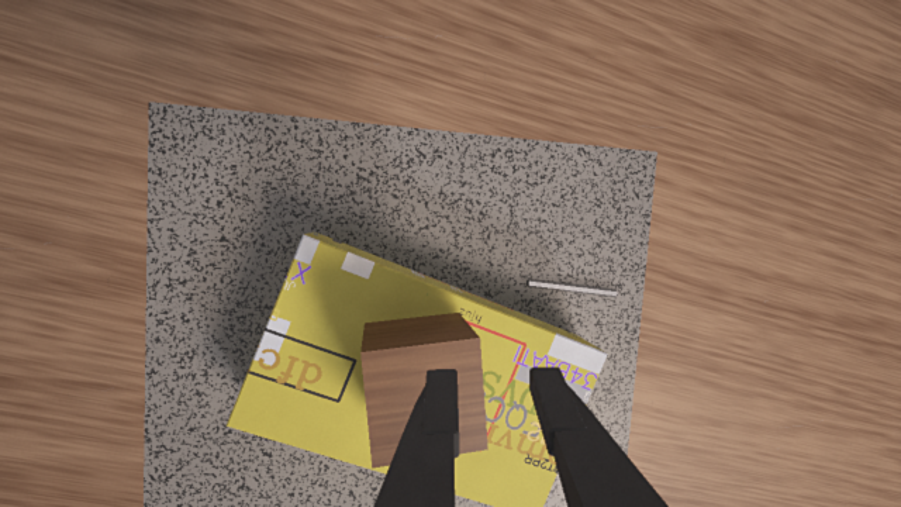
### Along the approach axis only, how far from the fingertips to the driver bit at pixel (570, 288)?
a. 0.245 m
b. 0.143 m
b

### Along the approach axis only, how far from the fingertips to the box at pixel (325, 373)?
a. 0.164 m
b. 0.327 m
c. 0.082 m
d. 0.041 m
c

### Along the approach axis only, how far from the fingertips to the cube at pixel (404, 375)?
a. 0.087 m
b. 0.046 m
b

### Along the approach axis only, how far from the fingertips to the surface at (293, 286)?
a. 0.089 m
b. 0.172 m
a

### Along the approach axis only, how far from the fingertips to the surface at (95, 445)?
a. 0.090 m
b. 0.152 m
a

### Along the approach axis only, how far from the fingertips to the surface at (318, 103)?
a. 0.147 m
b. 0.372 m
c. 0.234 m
a

